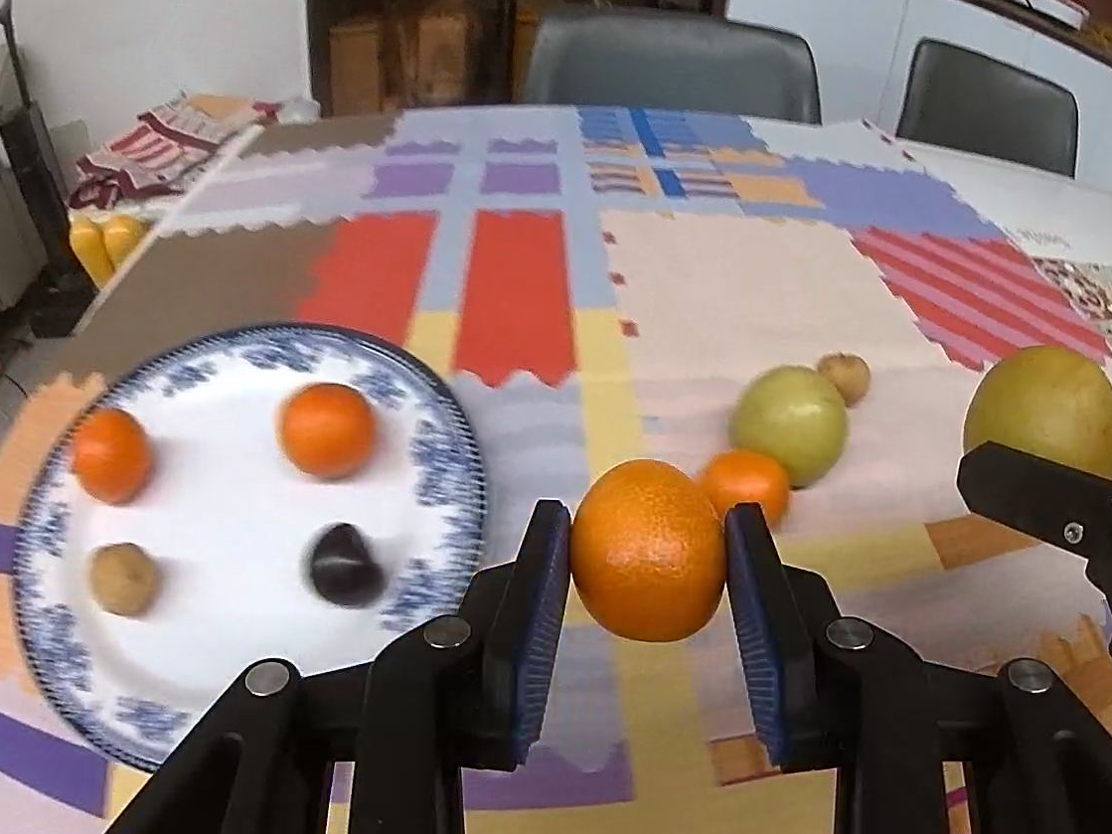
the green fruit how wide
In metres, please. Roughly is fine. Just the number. 0.05
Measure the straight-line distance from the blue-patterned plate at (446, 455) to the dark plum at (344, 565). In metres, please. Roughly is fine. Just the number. 0.07
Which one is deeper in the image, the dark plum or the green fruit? green fruit
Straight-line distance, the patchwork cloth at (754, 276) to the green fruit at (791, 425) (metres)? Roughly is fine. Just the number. 0.17
